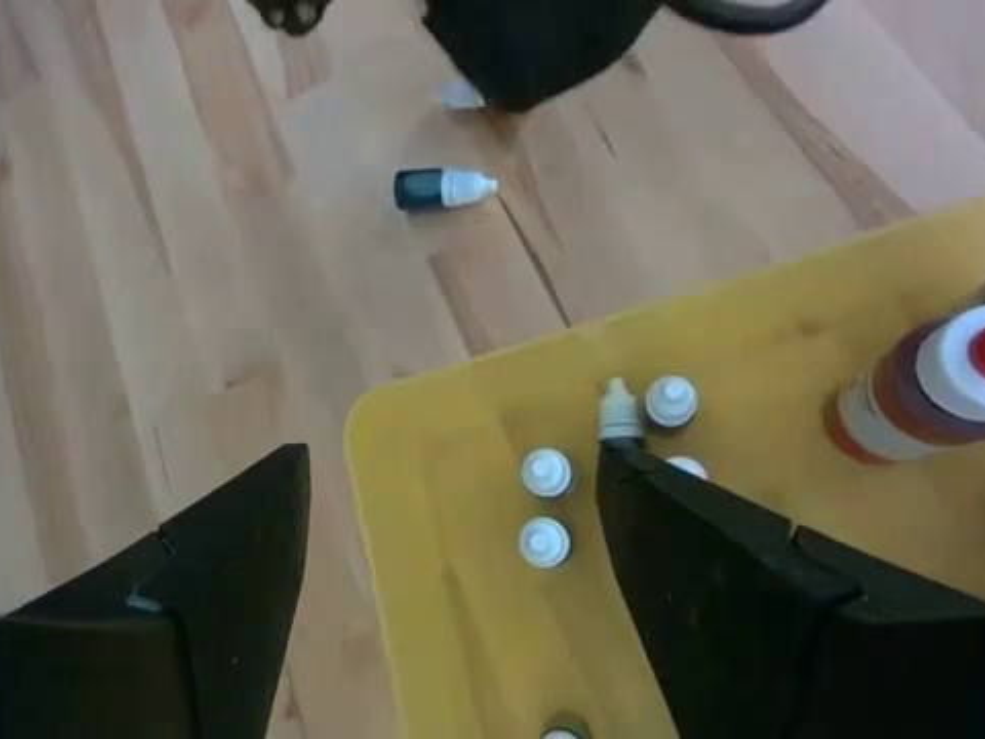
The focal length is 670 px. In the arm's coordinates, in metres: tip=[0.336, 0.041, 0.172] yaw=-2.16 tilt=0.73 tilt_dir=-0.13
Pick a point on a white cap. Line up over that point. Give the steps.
White cap: at (542, 540)
Going straight down, the gripper lands at: (594, 525)
Error right in the image ≈ -0.014 m
Error up in the image ≈ -0.007 m
Image right, in the arm's axes = (cos(yaw), sin(yaw)) = (cos(-2.16), sin(-2.16)) = (-0.556, -0.831)
Image up, in the arm's axes = (-sin(yaw), cos(yaw)) = (0.831, -0.556)
Move = error right * image right + error up * image up = -0.014 * (-0.556, -0.831) + (-0.007) * (0.831, -0.556) = (0.002, 0.016) m
New position = tip + move = (0.336, 0.041) + (0.002, 0.016) = (0.338, 0.057) m
Distance to move = sqrt(0.002^2 + 0.016^2) = 0.016 m
Lined up already (within 0.02 m)? 0.016 < 0.02, so yes
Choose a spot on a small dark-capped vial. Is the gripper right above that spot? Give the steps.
Small dark-capped vial: at (429, 187)
Going straight down, the gripper lands at: (594, 525)
Error right in the image ≈ -0.061 m
Error up in the image ≈ 0.154 m
Image right, in the arm's axes = (cos(yaw), sin(yaw)) = (cos(-2.16), sin(-2.16)) = (-0.556, -0.831)
Image up, in the arm's axes = (-sin(yaw), cos(yaw)) = (0.831, -0.556)
Move = error right * image right + error up * image up = -0.061 * (-0.556, -0.831) + 0.154 * (0.831, -0.556) = (0.162, -0.035) m
New position = tip + move = (0.336, 0.041) + (0.162, -0.035) = (0.498, 0.006) m
Distance to move = sqrt(0.162^2 + (-0.035)^2) = 0.166 m
Lined up (within 0.02 m)? 0.166 >= 0.02, so no
